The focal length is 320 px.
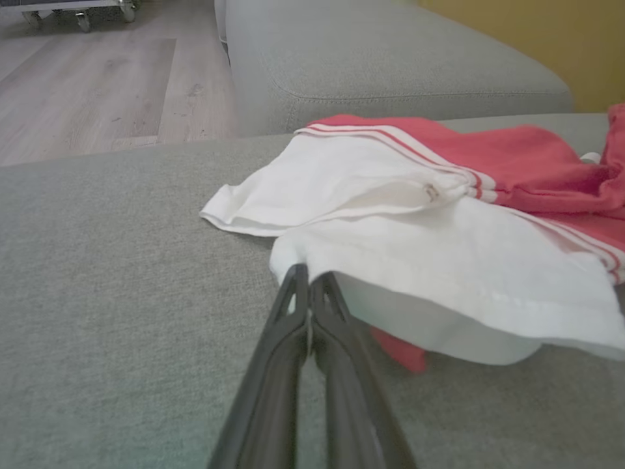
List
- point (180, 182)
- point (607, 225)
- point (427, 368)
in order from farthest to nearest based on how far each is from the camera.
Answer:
point (180, 182)
point (607, 225)
point (427, 368)

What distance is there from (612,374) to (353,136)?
0.177 m

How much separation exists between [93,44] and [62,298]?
216.9 centimetres

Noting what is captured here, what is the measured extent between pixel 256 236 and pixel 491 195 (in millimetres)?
117

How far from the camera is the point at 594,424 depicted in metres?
0.109

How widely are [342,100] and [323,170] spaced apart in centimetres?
32.0

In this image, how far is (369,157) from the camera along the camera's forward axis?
7.23 inches

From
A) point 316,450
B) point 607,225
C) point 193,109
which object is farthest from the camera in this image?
point 193,109

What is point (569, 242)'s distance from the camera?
13.0 cm

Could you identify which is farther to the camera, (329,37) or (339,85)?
(329,37)

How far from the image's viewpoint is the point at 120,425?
0.103 meters

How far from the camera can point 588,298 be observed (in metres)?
0.102

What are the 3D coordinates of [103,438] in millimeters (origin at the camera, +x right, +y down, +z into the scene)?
(-70, 68, 100)

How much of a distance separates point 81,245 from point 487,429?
20.2 centimetres

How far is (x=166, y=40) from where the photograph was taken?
1772 mm

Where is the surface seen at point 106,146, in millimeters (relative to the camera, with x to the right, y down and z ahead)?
(-626, -269, 962)

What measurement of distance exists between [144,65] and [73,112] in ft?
1.697

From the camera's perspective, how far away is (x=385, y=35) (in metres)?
0.587

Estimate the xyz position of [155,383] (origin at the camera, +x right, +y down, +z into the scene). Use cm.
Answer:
(-5.8, 5.5, 11.3)

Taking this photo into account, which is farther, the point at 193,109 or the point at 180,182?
the point at 193,109

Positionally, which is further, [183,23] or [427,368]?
[183,23]

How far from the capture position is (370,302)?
0.105 metres

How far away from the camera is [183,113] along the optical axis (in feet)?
3.770
